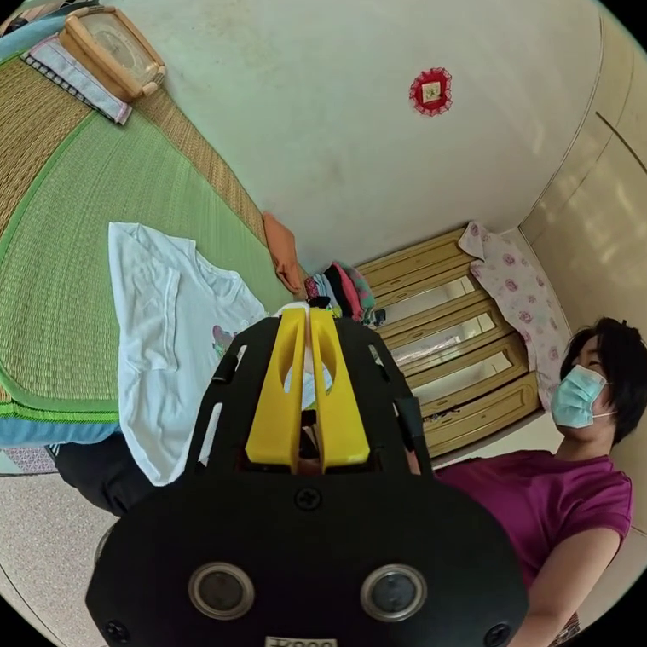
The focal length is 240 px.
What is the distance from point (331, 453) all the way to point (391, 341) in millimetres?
1995

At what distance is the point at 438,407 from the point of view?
5.635ft

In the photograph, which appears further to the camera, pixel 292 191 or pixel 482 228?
pixel 482 228

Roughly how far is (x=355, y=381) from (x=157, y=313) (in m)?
0.388

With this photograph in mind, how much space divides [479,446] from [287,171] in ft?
7.628

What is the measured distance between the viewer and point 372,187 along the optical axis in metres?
1.319

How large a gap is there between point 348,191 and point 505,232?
2267mm

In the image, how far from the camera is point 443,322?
189.8 cm

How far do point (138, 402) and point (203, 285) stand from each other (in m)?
0.315

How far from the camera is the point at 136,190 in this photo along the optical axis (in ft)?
1.172

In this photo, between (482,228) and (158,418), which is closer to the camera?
(158,418)

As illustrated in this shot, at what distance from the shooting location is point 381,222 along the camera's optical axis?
1.669 metres

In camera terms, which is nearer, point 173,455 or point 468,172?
point 173,455

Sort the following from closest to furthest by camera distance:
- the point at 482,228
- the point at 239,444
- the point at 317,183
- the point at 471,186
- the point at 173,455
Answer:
1. the point at 239,444
2. the point at 173,455
3. the point at 317,183
4. the point at 471,186
5. the point at 482,228

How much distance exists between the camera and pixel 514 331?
5.584 ft

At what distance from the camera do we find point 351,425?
0.070 m

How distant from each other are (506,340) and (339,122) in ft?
6.596

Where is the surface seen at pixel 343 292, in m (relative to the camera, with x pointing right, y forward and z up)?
(0.144, 1.663, 0.214)

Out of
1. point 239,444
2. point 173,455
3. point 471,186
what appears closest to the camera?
point 239,444

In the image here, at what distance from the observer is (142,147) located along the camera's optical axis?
37.9 centimetres

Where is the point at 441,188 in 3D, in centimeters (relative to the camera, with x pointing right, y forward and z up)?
(86.6, 145.5, 95.6)

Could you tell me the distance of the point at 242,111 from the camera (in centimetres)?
67.4

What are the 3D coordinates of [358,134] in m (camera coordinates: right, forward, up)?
(0.181, 0.931, 0.899)
